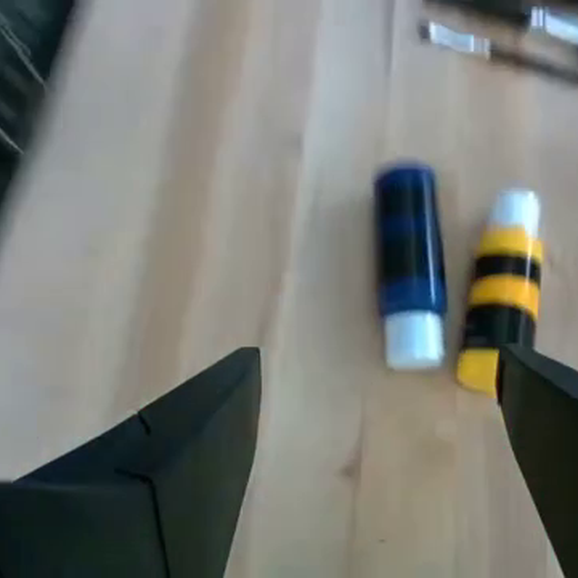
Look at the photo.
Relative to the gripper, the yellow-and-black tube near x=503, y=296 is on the right.
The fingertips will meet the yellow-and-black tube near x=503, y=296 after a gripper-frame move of 6.5 cm right, 3.3 cm down and 13.0 cm forward.
